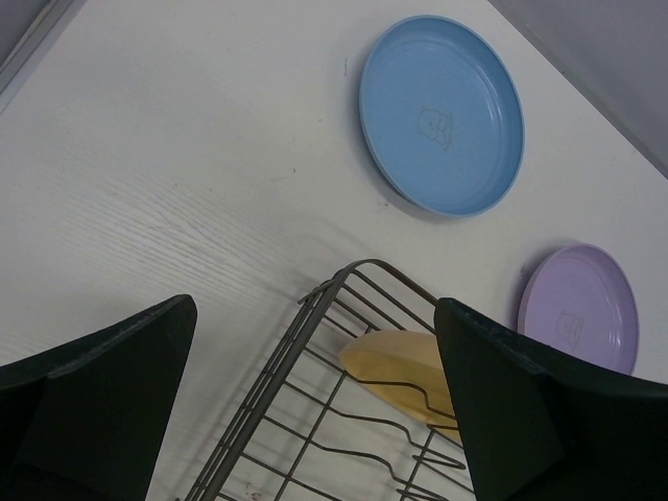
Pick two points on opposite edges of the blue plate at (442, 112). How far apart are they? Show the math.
Physical size ≈ 19.9 cm
Edges: (395, 25), (486, 207)
Size in the image = √((486 - 395)² + (207 - 25)²) = 203 px
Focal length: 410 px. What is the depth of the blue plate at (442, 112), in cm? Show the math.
Depth = focal length · physical size / size in the image = 410 · 19.9 / 203 = 40.2 cm
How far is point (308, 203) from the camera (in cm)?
35.7
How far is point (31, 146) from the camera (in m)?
0.28
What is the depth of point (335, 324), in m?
0.36
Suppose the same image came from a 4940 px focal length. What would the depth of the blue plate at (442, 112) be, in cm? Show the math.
Depth = focal length · physical size / size in the image = 4940 · 19.9 / 203 = 484.3 cm
